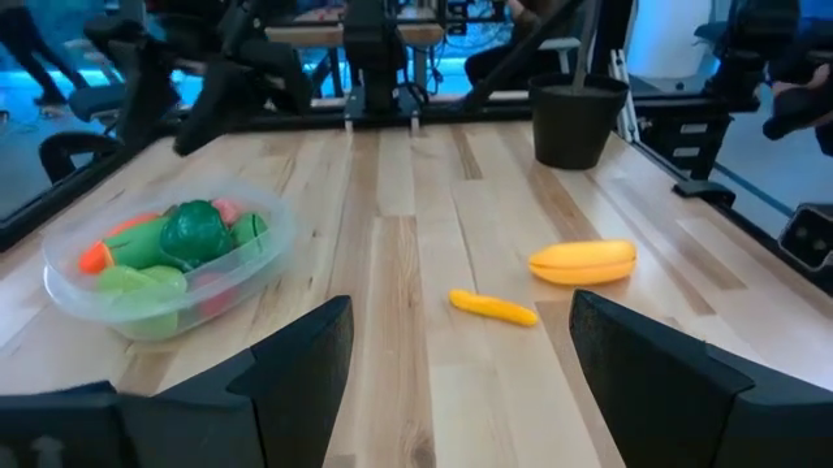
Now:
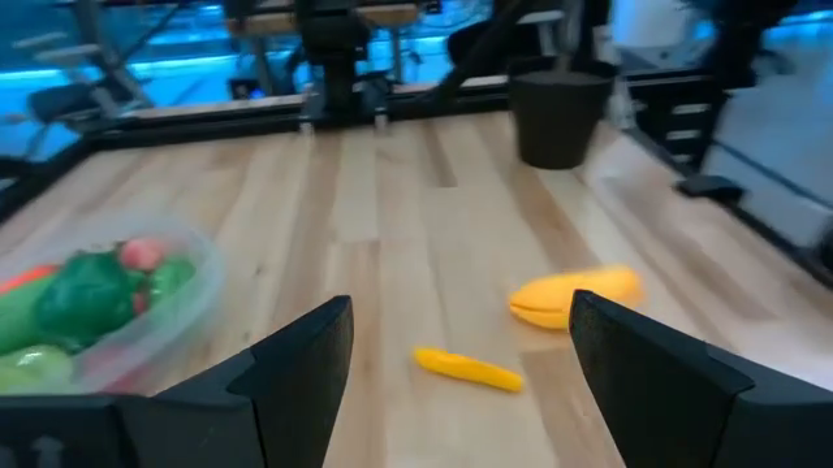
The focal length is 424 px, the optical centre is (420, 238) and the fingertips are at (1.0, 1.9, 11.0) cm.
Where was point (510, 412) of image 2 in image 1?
[528, 340]
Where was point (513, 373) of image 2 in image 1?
[530, 311]
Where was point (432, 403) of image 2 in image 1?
[464, 330]
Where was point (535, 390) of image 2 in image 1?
[547, 326]
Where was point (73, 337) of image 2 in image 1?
[187, 260]
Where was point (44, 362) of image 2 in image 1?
[167, 275]
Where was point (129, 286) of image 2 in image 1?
[226, 228]
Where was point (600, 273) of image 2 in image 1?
[605, 243]
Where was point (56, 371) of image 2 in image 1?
[176, 282]
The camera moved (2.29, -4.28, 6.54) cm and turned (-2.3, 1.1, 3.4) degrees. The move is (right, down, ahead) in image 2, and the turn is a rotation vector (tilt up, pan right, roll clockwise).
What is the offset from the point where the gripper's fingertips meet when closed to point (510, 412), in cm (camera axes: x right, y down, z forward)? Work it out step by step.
Match in image 1: (528, 340)
Lens distortion: small
With the camera's turn undone = (528, 340) rotated by (2.3, -1.1, -3.4) degrees = (524, 315)
Disparity in y = 315 - 412 = -97 px
Pixels from centre = 315 - 238 = 77 px
Depth = (focal length · move down - pixels from centre · move ahead) / disparity = (424 · (-4.28) - 77 · 6.54) / (-97) = (-1814.72 - 503.58) / (-97) = -2318.3 / (-97) = 23.9 cm
Right of the camera = (x - centre x) · depth / focal length = (510 - 420) · 23.9 / 424 = 5.1 cm
Down from the camera = (y - centre y) · depth / focal length = (412 - 238) · 23.9 / 424 = 9.8 cm
From the fingertips = (right, down, depth) - fingertips = (5.1, 9.8, 23.9) - (1.0, 1.9, 11.0) = (4.1, 7.9, 12.9) cm
Between the fingers? no
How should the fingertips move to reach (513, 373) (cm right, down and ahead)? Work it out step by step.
Match in image 1: (530, 311)
Lens distortion: small
With the camera's turn undone = (530, 311) rotated by (2.3, -1.1, -3.4) degrees = (524, 287)
Disparity in y = 287 - 373 = -86 px
Pixels from centre = 287 - 238 = 49 px
Depth = (focal length · move down - pixels from centre · move ahead) / disparity = (424 · (-4.28) - 49 · 6.54) / (-86) = (-1814.72 - 320.46) / (-86) = -2135.18 / (-86) = 24.8 cm
Right of the camera = (x - centre x) · depth / focal length = (513 - 420) · 24.8 / 424 = 5.4 cm
Down from the camera = (y - centre y) · depth / focal length = (373 - 238) · 24.8 / 424 = 7.9 cm
From the fingertips = (right, down, depth) - fingertips = (5.4, 7.9, 24.8) - (1.0, 1.9, 11.0) = (4.4, 6.0, 13.8) cm
Between the fingers? no
